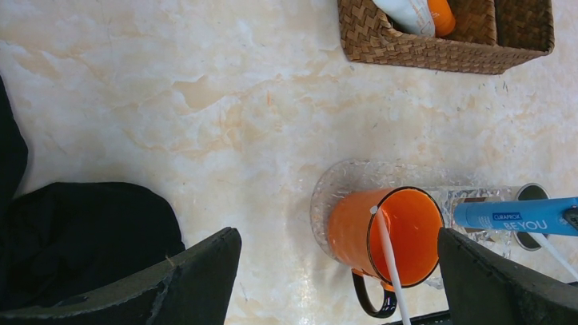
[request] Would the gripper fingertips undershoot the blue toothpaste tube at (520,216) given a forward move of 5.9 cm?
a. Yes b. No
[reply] a.
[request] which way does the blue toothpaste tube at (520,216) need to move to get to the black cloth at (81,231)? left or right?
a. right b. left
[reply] b.
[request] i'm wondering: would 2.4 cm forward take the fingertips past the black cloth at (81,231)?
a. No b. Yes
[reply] a.
